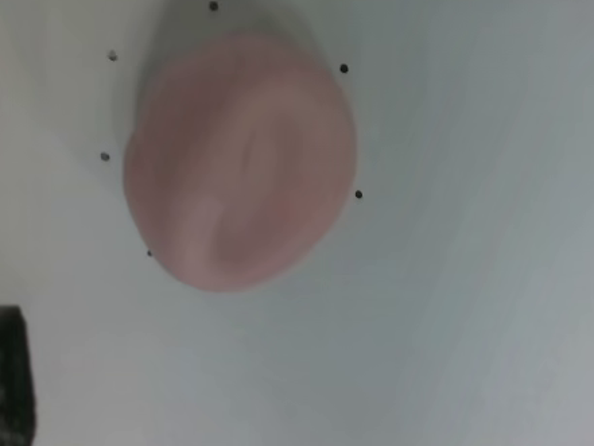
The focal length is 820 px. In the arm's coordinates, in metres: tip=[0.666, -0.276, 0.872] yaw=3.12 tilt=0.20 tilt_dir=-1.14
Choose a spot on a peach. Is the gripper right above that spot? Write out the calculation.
Peach: pixel (239, 177)
Spot straight below the gripper: (343, 181)
Gap right in the picture ≈ -0.026 m
Gap up in the picture ≈ 0.004 m
Picture right, in the arm's axes = (cos(yaw), sin(yaw)) = (cos(3.12), sin(3.12)) = (-1.000, 0.022)
Picture up, in the arm's axes = (-sin(yaw), cos(yaw)) = (-0.022, -1.000)
Move = gap right · picture right + gap up · picture up = -0.026 · (-1.000, 0.022) + 0.004 · (-0.022, -1.000) = (0.026, -0.005) m
New position = tip + move = (0.666, -0.276) + (0.026, -0.005) = (0.692, -0.281) m
Distance to move = √(0.026² + (-0.005)²) = 0.026 m
Lined up (within 0.02 m)? 0.026 ≥ 0.02, so no
